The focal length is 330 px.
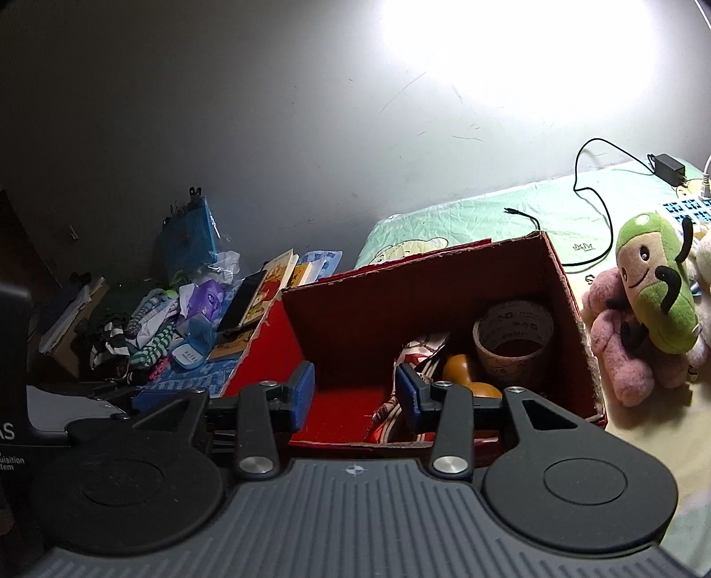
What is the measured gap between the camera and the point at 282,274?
675 millimetres

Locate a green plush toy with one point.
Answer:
(657, 294)

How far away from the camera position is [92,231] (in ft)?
3.703

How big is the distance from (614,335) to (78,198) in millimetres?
1722

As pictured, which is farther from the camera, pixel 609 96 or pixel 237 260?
pixel 237 260

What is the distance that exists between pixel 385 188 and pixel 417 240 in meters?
0.171

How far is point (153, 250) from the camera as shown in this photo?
1.068 m

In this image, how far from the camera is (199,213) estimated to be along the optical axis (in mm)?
834

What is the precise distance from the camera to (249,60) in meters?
0.595

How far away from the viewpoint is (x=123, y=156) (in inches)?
33.11

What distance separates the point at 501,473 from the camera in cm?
5.1

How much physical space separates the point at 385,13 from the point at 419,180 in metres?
0.372

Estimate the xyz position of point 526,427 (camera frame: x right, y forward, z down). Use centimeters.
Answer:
(4.0, 6.5, 3.3)

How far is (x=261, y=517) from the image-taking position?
0.042 meters

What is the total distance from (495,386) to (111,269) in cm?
159.7

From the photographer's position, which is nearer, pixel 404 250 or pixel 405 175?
pixel 404 250

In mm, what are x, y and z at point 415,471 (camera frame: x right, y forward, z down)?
(11, 55, 35)

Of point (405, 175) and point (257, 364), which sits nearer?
point (257, 364)
